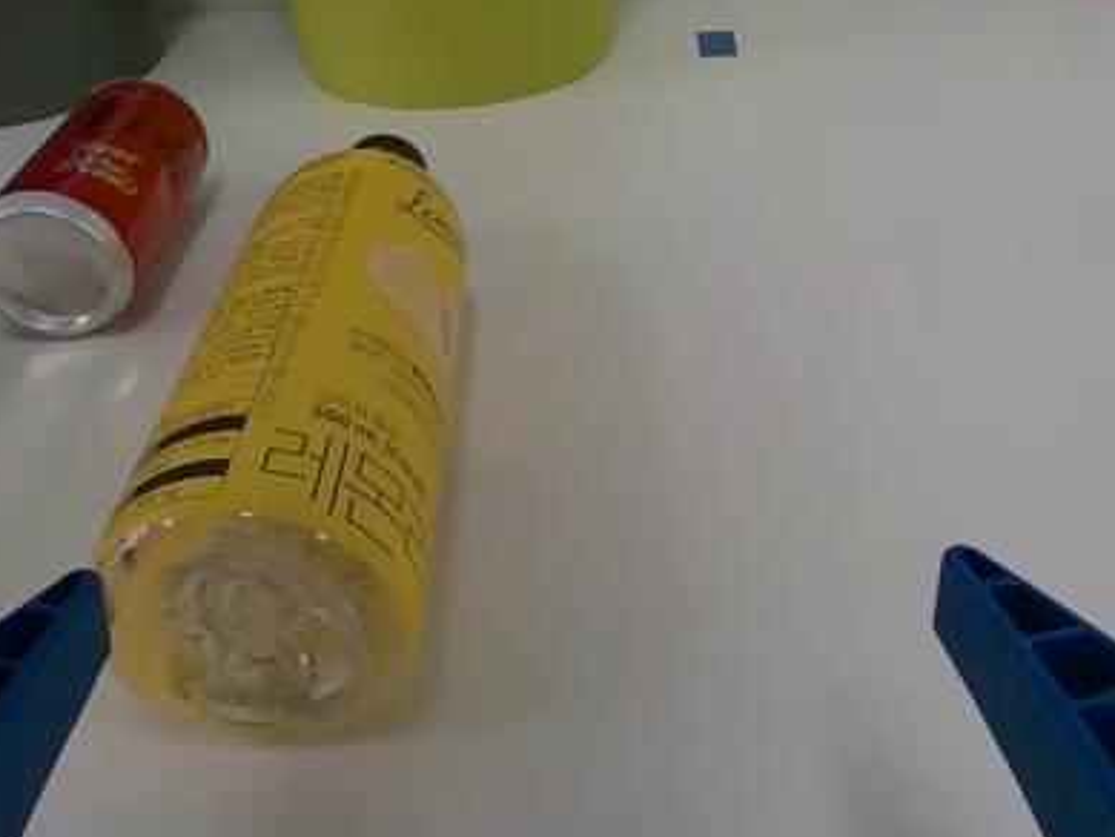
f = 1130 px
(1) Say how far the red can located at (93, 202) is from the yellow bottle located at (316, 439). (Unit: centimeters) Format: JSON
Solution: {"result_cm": 18.1}
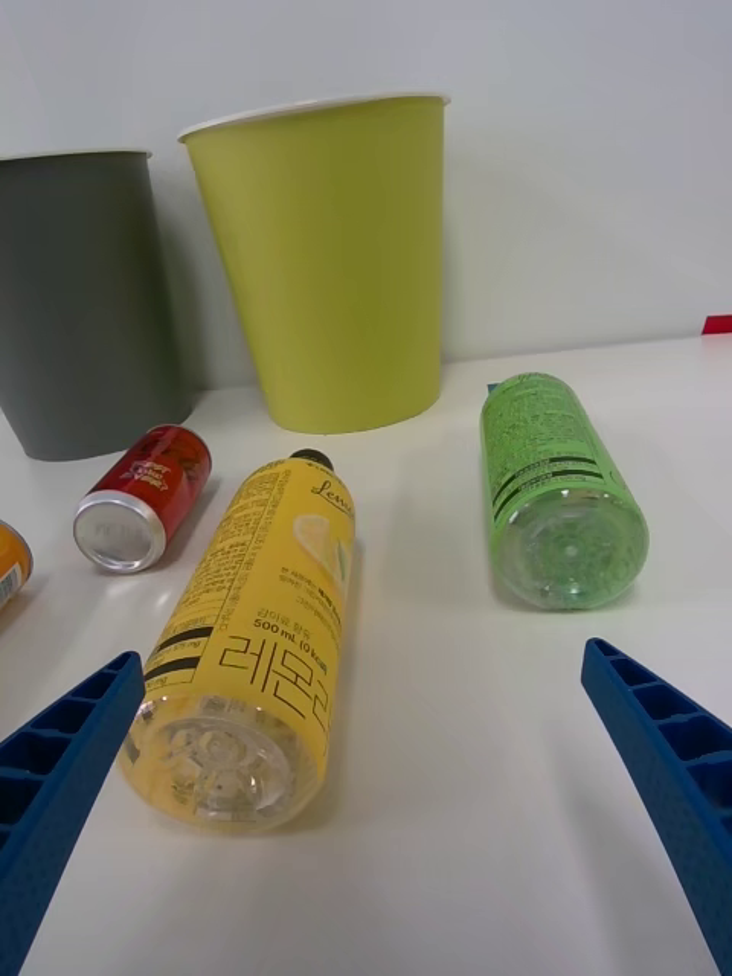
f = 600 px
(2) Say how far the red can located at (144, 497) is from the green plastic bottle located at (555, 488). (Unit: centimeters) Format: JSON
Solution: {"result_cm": 21.8}
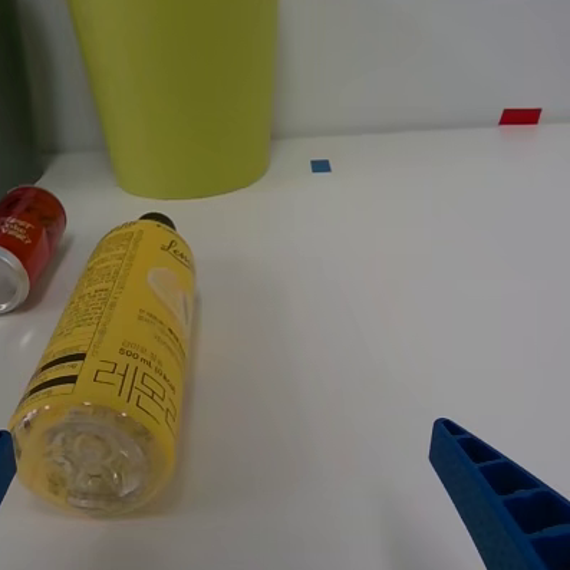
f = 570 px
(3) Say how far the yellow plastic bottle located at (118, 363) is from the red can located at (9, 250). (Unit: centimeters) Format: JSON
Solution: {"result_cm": 17.6}
